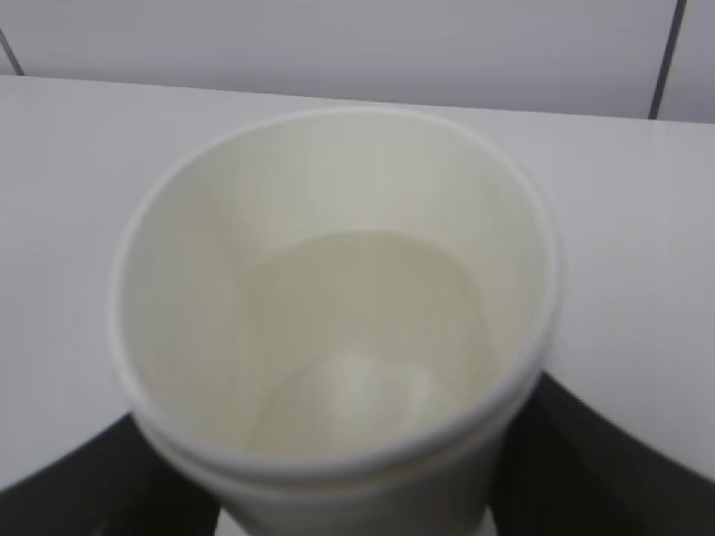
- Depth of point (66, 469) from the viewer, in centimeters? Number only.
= 7.1
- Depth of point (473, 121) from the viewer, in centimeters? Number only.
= 27.2
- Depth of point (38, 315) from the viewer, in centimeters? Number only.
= 20.7
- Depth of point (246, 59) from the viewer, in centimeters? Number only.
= 32.7
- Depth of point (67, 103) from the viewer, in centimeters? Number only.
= 34.2
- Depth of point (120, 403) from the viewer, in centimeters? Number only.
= 17.3
